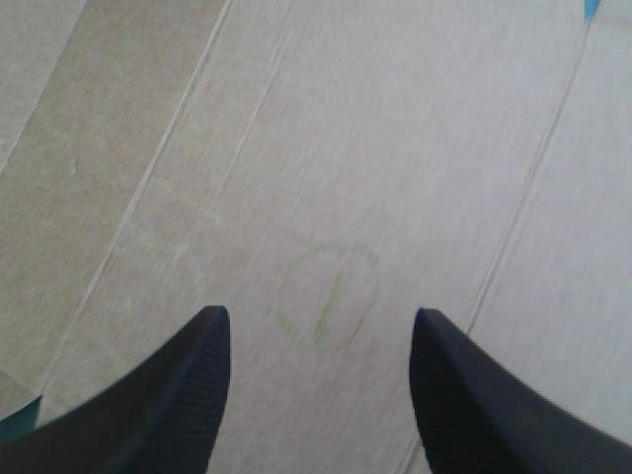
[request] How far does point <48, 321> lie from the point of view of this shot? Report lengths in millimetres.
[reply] about 264 mm
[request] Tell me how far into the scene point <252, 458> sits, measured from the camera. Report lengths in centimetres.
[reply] about 23 cm
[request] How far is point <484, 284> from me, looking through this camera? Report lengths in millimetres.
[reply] about 225 mm
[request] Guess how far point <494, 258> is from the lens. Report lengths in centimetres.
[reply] about 23 cm
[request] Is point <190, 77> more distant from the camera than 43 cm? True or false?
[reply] false
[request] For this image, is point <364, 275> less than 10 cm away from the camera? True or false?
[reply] false
